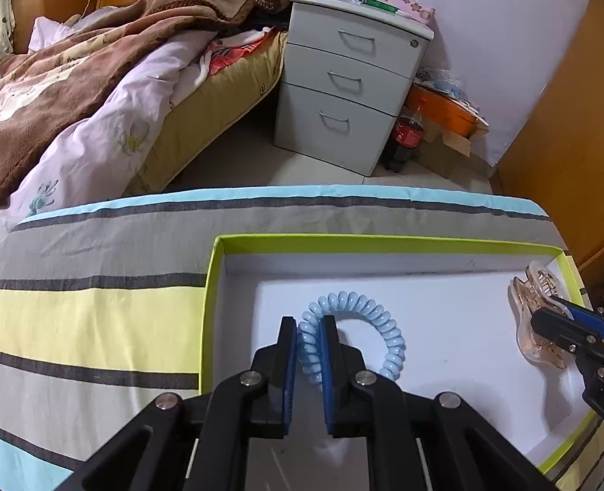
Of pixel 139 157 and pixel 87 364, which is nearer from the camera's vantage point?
pixel 87 364

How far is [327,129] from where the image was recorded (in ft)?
2.775

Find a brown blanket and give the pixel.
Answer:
[65,80]

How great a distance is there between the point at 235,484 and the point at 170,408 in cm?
3.1

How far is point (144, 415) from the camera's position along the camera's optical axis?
0.057 metres

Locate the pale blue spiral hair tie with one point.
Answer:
(355, 335)

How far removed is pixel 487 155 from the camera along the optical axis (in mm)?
1093

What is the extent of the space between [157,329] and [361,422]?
0.332 feet

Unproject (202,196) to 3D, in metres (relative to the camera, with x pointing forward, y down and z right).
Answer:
(0.164, -0.031, -0.063)

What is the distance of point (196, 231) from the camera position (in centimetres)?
14.9

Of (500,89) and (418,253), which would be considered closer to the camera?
(418,253)

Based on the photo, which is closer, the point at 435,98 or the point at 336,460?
the point at 336,460

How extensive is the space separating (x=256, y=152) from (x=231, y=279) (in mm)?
879

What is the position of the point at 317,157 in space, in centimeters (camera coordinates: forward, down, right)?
(95.1, -31.7, 5.4)

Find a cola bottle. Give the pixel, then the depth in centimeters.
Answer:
(406,137), 85.1 centimeters

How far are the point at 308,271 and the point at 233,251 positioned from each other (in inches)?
1.63

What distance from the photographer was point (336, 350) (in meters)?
0.096

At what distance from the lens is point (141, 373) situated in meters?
0.102

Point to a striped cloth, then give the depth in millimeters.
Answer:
[87, 317], 109 millimeters

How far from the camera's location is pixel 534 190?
2.401 feet

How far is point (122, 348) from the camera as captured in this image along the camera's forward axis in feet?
0.349

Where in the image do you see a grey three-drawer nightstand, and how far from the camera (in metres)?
[346,89], 0.716 metres
